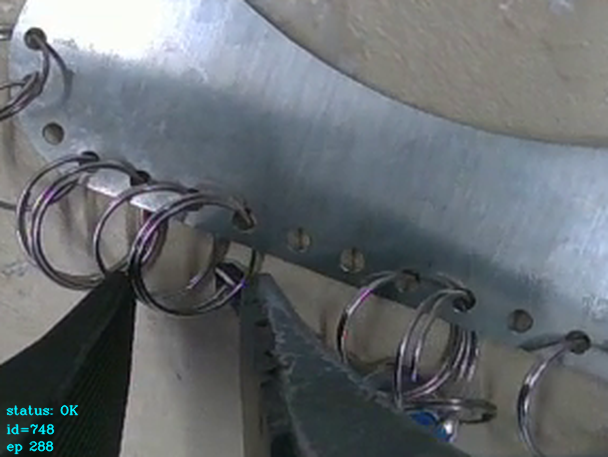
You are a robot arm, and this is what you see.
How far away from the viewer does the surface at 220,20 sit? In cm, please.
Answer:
The surface at 220,20 sits about 14 centimetres away.
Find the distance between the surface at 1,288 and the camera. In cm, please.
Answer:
I'd estimate 16 centimetres.
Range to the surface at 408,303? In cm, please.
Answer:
Roughly 15 centimetres.
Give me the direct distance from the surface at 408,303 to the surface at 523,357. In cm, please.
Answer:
About 2 centimetres.
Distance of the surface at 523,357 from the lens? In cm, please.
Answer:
I'd estimate 15 centimetres.
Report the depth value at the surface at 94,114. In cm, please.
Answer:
15 centimetres, roughly.
